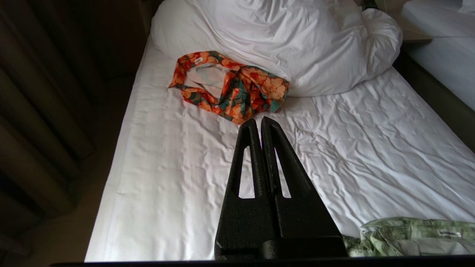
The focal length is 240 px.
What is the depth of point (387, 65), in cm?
101.3
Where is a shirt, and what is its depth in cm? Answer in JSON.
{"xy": [408, 236], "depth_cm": 56.7}
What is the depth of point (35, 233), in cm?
111.9
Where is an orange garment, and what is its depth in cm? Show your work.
Pixel: (230, 87)
Edges: (216, 114), (238, 62)
Size in pixels = sqrt((238 - 216)^2 + (114 - 62)^2) = 56 px
True size: about 20.5 cm
Depth = focal length * true size / size in pixels = 240 * 20.5 / 56 = 87.9 cm
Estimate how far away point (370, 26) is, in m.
1.079
